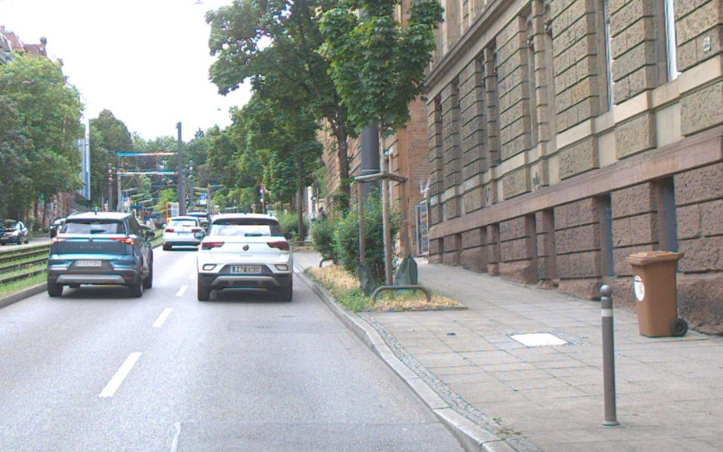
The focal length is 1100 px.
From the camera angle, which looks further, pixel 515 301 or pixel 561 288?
pixel 561 288

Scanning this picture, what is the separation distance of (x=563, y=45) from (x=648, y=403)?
10611 millimetres

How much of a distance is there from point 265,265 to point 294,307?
2.86 feet

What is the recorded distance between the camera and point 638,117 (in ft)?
49.5

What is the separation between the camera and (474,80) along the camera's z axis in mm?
25037

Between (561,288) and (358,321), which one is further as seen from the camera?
(561,288)

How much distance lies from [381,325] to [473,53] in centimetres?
1211

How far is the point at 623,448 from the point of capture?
22.3 feet

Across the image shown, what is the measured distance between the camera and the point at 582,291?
17.4 m

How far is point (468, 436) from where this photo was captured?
7.90 meters

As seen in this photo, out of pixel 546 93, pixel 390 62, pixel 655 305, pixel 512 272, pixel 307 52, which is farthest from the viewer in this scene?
pixel 307 52

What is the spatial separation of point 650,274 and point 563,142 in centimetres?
618

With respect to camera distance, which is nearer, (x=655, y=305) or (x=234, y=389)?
(x=234, y=389)

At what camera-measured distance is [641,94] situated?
49.2 feet

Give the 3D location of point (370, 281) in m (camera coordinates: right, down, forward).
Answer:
(0.13, 0.86, 17.94)

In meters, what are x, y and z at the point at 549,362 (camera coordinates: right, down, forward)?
(1.81, 1.27, 10.86)

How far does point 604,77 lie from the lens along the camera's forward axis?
1691 centimetres

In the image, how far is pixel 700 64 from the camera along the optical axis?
1313 cm

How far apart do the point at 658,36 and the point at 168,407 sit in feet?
29.0

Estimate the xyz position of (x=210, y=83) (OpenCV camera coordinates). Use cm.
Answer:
(-362, -327, 2607)

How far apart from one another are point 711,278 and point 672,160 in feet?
5.64

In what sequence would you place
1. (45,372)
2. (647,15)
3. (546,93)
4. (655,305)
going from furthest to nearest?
(546,93) > (647,15) > (655,305) > (45,372)

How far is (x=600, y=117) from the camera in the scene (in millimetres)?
16818
